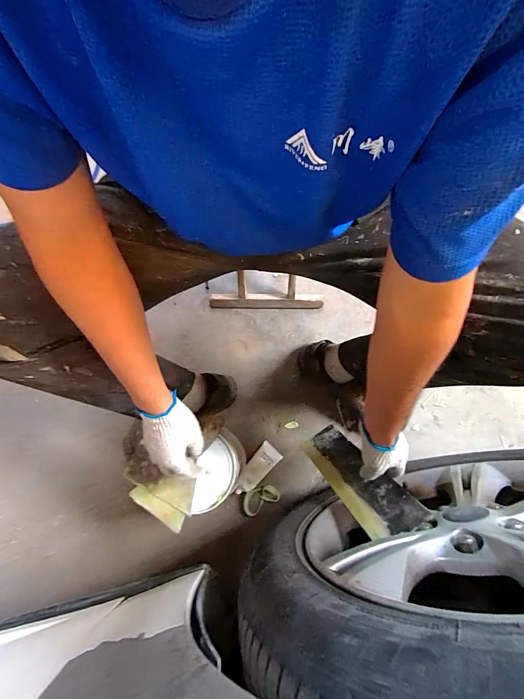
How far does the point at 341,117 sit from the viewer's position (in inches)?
7.87

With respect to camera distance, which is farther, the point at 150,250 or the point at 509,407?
the point at 509,407

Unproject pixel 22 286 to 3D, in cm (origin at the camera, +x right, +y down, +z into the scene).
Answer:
(-27.9, -7.3, 37.3)

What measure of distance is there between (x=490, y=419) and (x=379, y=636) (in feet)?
2.323

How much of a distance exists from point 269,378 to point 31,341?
19.73 inches

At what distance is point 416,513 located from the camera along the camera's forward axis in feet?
1.531

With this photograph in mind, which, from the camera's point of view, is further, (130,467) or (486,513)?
(130,467)

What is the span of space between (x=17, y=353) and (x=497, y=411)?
96.4 centimetres

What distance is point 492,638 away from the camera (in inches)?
8.52

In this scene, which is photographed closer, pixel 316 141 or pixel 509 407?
pixel 316 141

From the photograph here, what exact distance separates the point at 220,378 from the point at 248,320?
7.38 inches

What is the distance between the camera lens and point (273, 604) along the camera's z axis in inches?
12.75

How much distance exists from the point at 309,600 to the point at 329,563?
0.292ft

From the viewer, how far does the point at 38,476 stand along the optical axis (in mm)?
742

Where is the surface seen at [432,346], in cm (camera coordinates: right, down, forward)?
(17.4, -0.3, 32.7)

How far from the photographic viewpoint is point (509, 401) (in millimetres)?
778

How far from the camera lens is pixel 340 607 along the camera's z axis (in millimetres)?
285

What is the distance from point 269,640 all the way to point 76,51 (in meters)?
0.459

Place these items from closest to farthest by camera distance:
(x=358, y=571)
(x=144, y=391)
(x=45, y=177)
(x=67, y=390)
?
(x=45, y=177) < (x=358, y=571) < (x=144, y=391) < (x=67, y=390)

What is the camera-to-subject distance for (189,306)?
818mm

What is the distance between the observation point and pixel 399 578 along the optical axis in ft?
1.126

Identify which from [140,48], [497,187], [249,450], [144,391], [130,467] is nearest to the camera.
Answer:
[140,48]

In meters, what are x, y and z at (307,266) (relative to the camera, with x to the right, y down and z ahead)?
(0.061, -0.111, 0.428)
